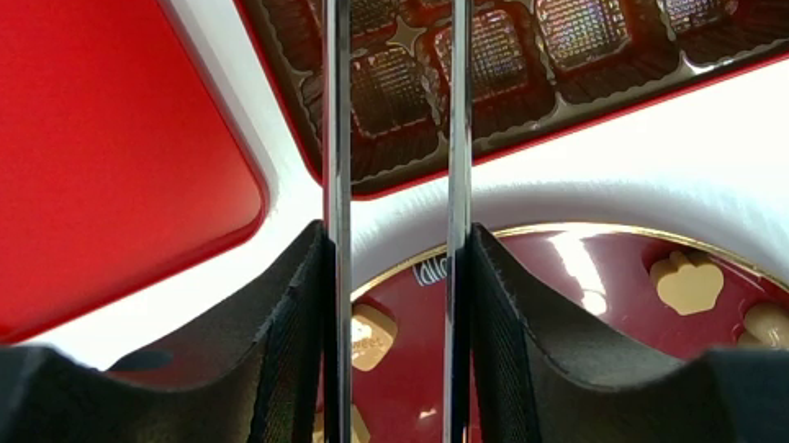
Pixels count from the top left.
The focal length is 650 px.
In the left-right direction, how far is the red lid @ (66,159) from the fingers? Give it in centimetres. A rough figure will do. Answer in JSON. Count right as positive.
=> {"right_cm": -16}
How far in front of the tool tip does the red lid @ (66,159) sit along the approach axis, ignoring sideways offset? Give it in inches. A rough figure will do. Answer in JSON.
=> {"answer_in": 4}
